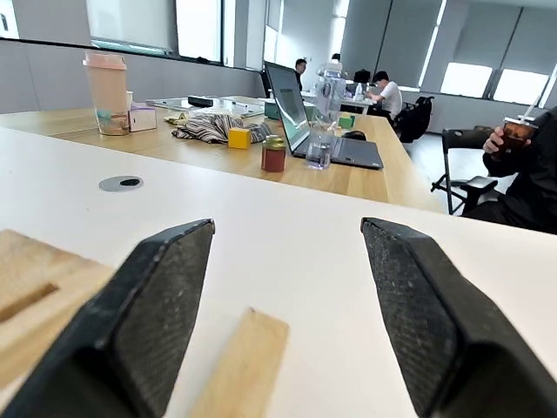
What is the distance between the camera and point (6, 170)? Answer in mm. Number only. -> 414
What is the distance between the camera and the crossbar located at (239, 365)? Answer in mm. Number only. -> 145
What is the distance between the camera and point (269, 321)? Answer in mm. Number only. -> 180
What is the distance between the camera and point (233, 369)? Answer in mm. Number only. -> 143
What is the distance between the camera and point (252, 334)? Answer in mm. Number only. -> 166
